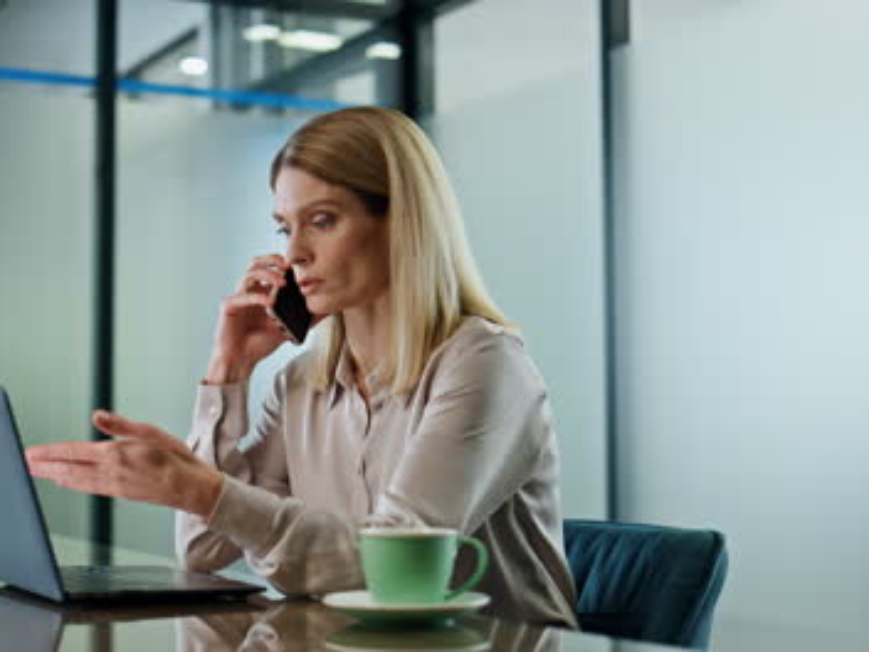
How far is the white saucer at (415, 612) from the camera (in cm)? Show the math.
Opposite edges: (321, 602), (490, 604)
Real size ≈ 13.5 cm
Size in pixels = √((490 − 321)² + (604 − 602)²) = 169 px
Focal length ≈ 1360 px
Depth = focal length × real size ÷ size in pixels = 1360 × 13.5 ÷ 169 = 108.6 cm
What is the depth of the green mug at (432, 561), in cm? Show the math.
Opposite edges: (361, 566), (487, 566)
Real size ≈ 10.3 cm
Size in pixels = 487 − 361 = 126 px
Depth = focal length × real size ÷ size in pixels = 1360 × 10.3 ÷ 126 = 111.2 cm
